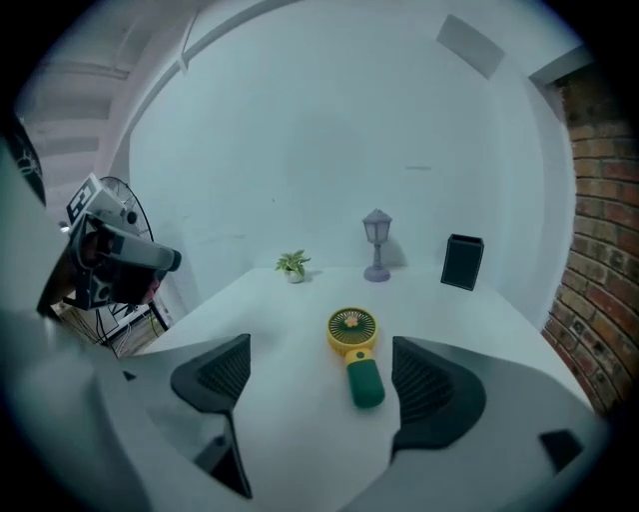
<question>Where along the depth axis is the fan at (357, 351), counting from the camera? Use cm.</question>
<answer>16.8cm</answer>
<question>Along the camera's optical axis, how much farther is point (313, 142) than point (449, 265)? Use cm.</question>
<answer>9.7cm</answer>
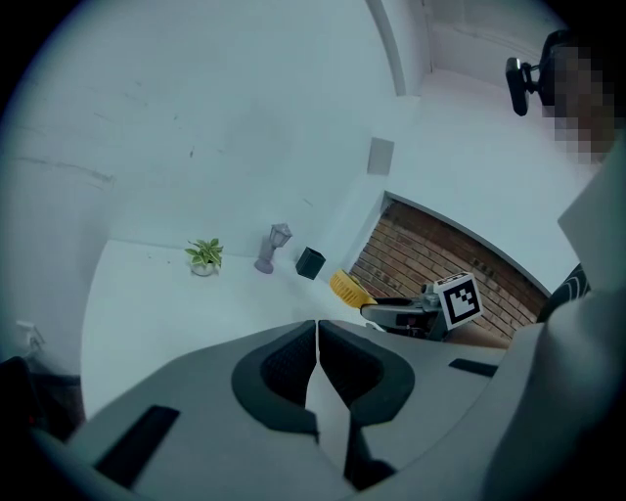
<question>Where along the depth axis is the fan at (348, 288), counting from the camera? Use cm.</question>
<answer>25.7cm</answer>
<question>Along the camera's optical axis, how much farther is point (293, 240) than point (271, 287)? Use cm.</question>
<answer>24.7cm</answer>
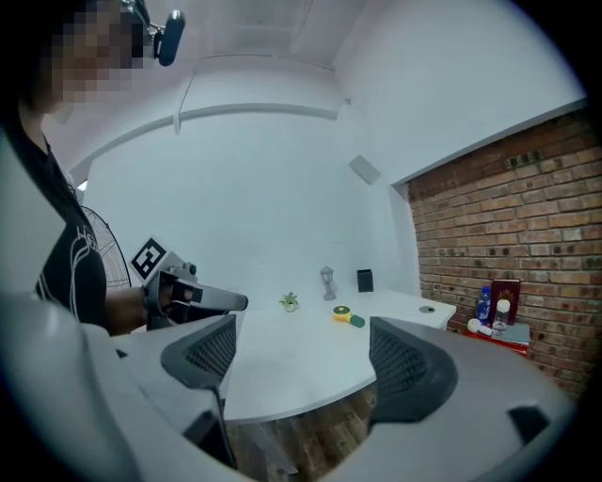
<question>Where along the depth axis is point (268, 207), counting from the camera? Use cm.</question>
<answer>79.2cm</answer>
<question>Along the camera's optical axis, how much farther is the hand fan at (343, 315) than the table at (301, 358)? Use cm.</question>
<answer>15.6cm</answer>
